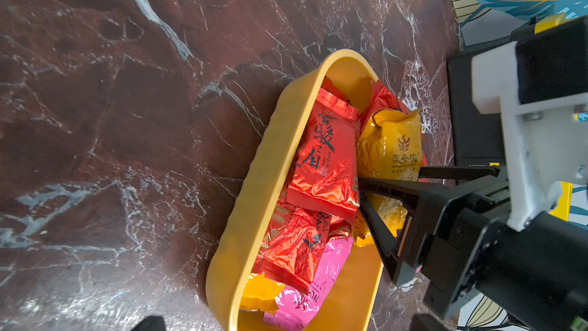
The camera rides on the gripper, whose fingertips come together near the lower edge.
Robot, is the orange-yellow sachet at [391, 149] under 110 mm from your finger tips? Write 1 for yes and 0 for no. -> 0
